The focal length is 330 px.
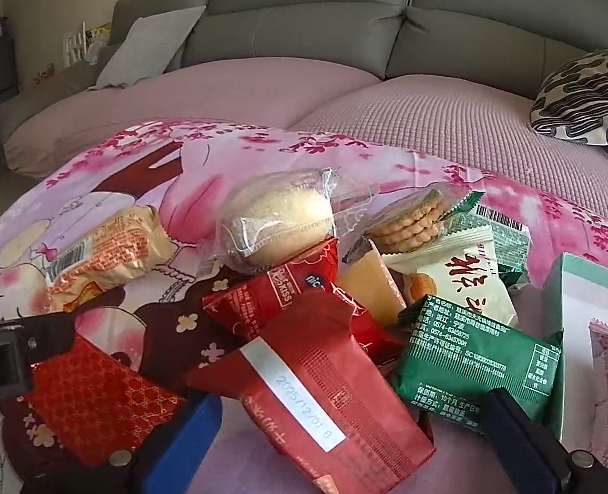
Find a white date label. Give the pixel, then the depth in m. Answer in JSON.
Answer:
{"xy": [293, 394], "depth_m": 0.088}

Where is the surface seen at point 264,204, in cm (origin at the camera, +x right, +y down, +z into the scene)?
(-1.9, -2.1, 16.1)

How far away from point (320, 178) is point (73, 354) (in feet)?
0.555

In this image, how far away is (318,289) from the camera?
124mm

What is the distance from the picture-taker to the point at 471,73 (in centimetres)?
68.9

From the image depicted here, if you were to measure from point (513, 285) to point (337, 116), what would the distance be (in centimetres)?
34.7

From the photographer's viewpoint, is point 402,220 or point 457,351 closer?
point 457,351

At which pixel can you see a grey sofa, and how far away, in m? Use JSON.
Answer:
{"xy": [316, 23], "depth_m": 0.826}

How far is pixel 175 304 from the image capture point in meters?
0.178

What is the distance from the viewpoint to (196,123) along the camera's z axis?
0.424 m

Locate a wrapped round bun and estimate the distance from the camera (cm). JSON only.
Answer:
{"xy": [277, 221], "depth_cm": 15.8}

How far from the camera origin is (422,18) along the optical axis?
71.4 centimetres

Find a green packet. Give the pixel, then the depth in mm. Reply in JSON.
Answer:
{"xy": [477, 355], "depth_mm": 103}

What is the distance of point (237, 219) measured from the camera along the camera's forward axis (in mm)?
157

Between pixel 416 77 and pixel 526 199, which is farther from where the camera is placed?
pixel 416 77

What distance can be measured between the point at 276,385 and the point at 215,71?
2.959ft

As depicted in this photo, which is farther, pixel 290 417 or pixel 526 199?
pixel 526 199

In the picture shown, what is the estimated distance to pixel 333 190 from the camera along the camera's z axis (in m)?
0.175

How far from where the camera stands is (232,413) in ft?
0.424

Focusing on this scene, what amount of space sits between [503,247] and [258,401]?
16.1 cm

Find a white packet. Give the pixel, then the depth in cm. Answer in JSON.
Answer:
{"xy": [471, 275], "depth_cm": 14.6}

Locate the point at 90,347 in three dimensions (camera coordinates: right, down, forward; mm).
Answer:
(-121, 50, 151)
